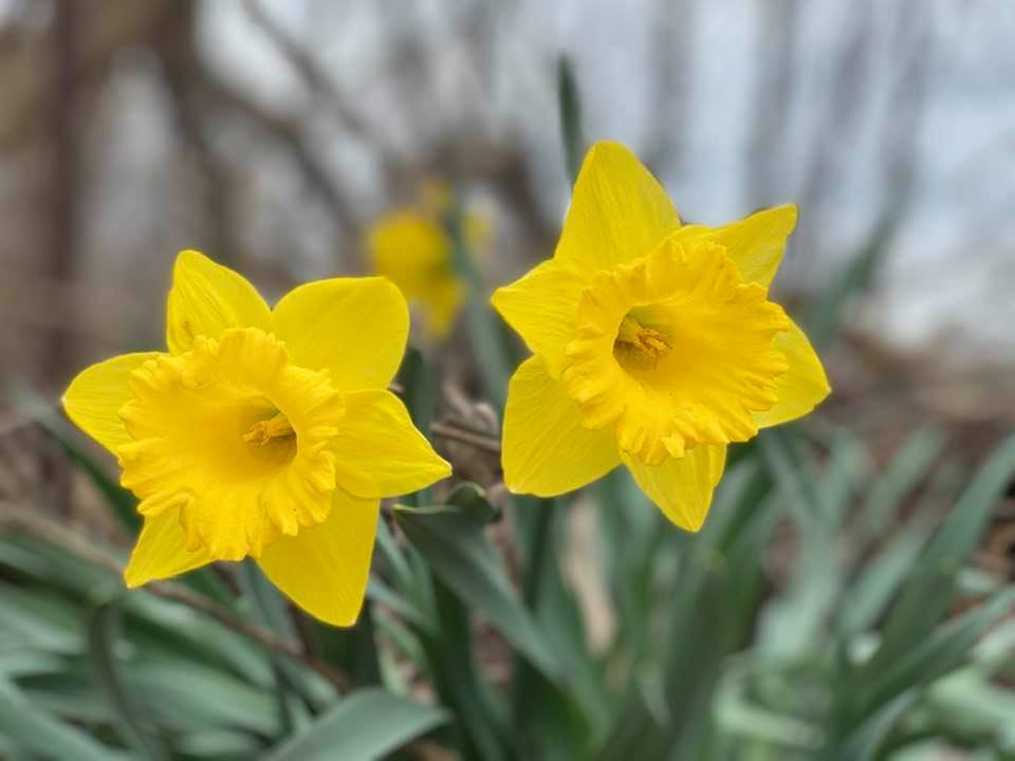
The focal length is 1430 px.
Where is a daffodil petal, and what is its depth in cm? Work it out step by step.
Pixel: (550, 437)
Edges: (515, 372), (577, 487)
Size in the image = sqrt((577 - 515)^2 + (487 - 372)^2) = 131 px
Physical size ≈ 3.0 cm
Depth = focal length * physical size / size in the image = 1430 * 3.0 / 131 = 32.7 cm
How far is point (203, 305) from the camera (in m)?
0.337
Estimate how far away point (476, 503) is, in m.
0.358
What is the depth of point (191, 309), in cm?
33.6
